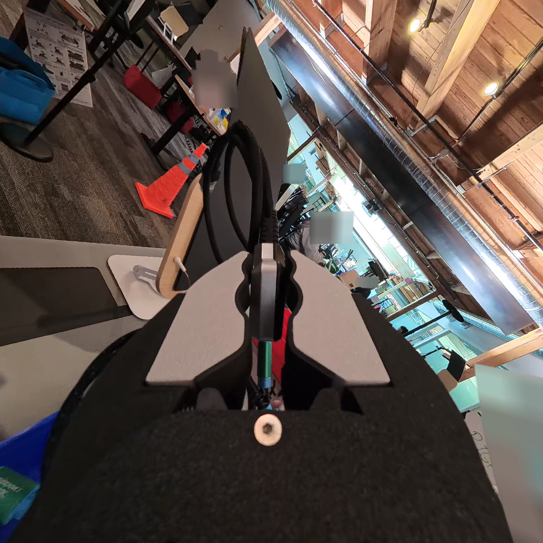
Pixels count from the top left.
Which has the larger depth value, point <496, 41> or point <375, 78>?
Point <375, 78>.
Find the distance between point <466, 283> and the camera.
Around 3.91 meters.
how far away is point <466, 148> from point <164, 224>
Around 4.43 meters.
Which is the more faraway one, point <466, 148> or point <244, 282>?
Point <466, 148>.
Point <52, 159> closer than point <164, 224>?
Yes.
